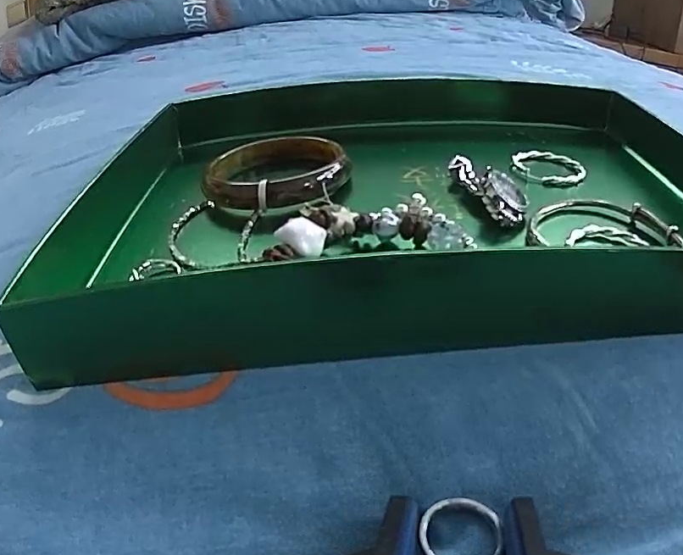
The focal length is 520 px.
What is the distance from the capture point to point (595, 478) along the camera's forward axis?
0.359 feet

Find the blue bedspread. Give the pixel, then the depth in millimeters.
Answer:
(47, 500), 121 millimeters

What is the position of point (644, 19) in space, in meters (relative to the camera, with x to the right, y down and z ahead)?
(0.966, -0.964, 1.441)

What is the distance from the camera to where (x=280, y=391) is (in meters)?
0.145

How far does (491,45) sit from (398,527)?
754 mm

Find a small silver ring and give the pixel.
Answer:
(459,538)

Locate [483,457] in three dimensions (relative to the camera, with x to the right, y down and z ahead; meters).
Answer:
(0.034, 0.044, 0.120)

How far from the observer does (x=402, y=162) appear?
273mm

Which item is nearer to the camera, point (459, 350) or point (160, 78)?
point (459, 350)

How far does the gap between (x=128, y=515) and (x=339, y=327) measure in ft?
0.254

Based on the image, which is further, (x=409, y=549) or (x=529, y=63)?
(x=529, y=63)

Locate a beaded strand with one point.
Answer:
(377, 224)

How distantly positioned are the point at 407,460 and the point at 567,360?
0.194 feet

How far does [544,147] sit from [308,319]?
0.217 metres

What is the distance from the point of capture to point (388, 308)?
5.62 inches

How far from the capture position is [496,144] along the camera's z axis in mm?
293

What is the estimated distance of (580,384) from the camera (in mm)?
135

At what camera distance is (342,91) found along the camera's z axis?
1.039 feet

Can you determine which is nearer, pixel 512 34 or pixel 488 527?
pixel 488 527

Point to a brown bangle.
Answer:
(277, 169)

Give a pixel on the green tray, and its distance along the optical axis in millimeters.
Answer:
[385,330], 147 millimeters

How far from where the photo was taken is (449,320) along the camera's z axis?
5.72 inches
